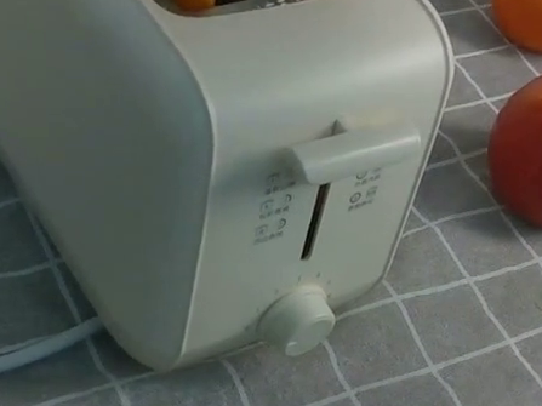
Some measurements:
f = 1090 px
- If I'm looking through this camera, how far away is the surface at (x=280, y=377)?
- ~483 millimeters
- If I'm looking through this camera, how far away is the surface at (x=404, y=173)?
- ~438 millimeters
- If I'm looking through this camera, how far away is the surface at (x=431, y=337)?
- ~524 millimeters
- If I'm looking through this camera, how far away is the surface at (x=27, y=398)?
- ~450 millimeters
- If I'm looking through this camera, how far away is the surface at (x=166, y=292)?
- ~418 millimeters
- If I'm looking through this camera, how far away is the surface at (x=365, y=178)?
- ~424 millimeters
